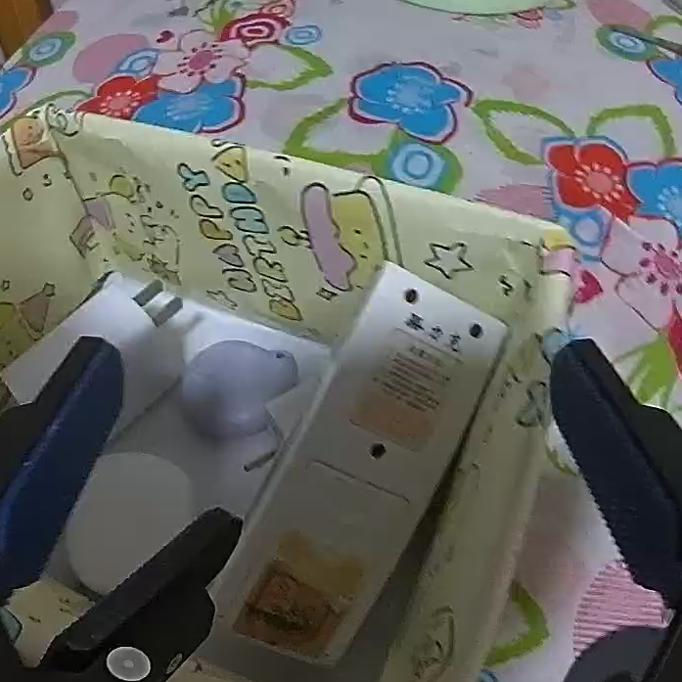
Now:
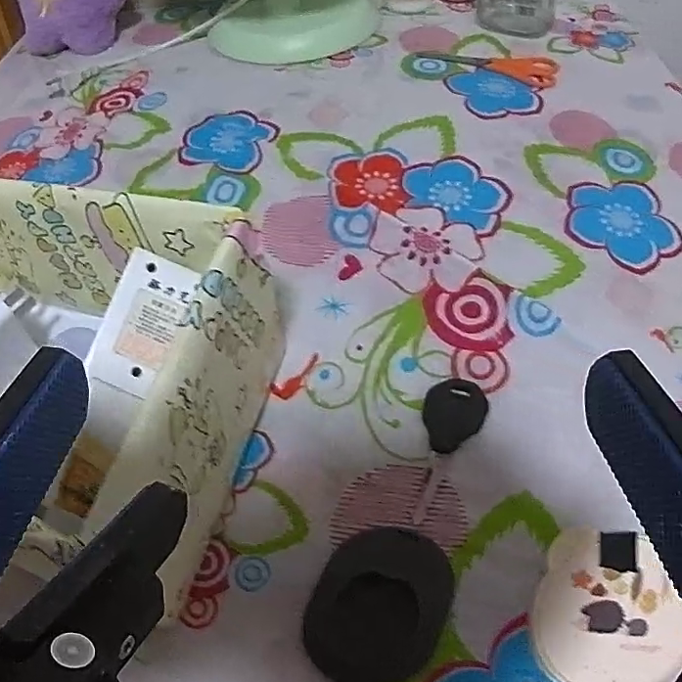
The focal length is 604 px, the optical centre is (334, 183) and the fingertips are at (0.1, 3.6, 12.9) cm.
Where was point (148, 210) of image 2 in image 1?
[409, 210]
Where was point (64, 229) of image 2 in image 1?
[252, 213]
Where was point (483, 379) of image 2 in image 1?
out of view
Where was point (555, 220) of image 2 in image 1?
out of view
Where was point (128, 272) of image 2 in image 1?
[376, 299]
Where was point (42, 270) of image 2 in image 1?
[196, 260]
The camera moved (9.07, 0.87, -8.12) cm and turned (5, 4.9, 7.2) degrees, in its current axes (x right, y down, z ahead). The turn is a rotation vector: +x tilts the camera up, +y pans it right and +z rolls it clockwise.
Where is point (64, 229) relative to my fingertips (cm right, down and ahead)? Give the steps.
Match in image 1: (252, 213)
Lens distortion: too large to triangulate
Estimated depth: about 27.3 cm
Right of the camera: about -13.2 cm
Down from the camera: about 2.3 cm
From the fingertips = (right, down, depth) - fingertips = (-13.2, 2.3, 27.3) - (0.1, 3.6, 12.9) = (-13.3, -1.3, 14.4) cm
Between the fingers? no
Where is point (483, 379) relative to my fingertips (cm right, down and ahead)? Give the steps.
Match in image 1: out of view, so can't triangulate
Estimated depth: about 27.7 cm
Right of the camera: about 7.3 cm
Down from the camera: about 9.6 cm
From the fingertips = (right, down, depth) - fingertips = (7.3, 9.6, 27.7) - (0.1, 3.6, 12.9) = (7.2, 6.0, 14.8) cm
Between the fingers? no
